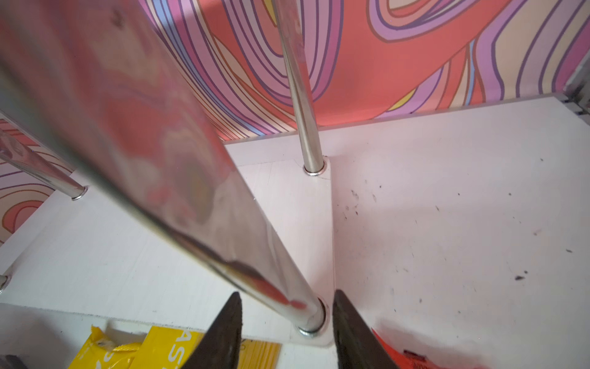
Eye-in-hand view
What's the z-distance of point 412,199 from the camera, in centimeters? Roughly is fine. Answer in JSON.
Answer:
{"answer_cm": 28}
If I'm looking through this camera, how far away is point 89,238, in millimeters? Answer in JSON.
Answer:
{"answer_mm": 313}
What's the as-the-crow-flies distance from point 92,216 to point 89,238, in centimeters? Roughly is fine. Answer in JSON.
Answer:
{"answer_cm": 5}
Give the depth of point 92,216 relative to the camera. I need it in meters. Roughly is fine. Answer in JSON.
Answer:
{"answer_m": 0.35}
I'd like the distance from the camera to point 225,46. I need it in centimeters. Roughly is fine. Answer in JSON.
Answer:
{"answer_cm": 38}
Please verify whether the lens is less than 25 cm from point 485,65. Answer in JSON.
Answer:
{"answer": false}
